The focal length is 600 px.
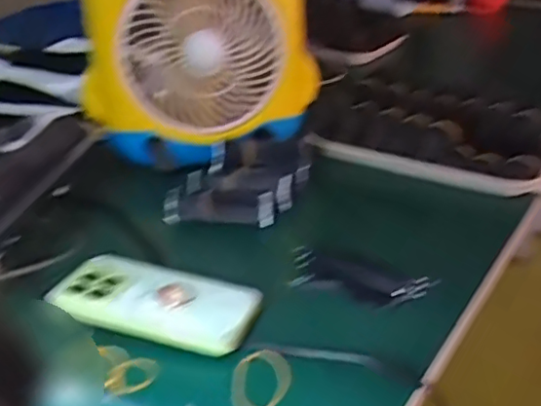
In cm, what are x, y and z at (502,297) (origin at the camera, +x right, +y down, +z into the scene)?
(54.0, 22.0, 137.6)

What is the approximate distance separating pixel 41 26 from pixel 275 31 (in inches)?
28.79

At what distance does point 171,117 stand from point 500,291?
38.86 inches

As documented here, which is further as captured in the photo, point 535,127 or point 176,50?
point 535,127

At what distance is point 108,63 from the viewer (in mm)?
667

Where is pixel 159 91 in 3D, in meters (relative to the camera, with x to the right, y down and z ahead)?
(-0.125, -0.126, 0.683)

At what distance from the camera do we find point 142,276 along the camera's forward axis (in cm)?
50.0

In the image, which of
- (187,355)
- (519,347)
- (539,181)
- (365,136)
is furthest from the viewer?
(519,347)

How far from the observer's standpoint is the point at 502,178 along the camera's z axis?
2.152ft

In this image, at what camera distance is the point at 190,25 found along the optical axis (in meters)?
0.653

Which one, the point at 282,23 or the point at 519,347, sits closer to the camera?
the point at 282,23

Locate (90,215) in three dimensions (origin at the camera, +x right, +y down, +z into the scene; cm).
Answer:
(-18.9, 1.3, 63.4)

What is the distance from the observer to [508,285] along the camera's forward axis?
135.5 cm

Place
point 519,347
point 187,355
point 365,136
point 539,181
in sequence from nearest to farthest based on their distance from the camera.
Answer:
point 187,355, point 539,181, point 365,136, point 519,347

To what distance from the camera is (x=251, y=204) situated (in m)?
0.622

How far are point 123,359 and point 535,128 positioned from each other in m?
0.585

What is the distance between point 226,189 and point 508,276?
0.944 m

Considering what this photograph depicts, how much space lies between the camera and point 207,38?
663mm

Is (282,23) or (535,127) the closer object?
(282,23)

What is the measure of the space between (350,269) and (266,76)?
11.50 inches

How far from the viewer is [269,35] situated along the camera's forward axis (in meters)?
0.688

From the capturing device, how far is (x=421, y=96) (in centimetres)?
81.7

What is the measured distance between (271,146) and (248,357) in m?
0.292
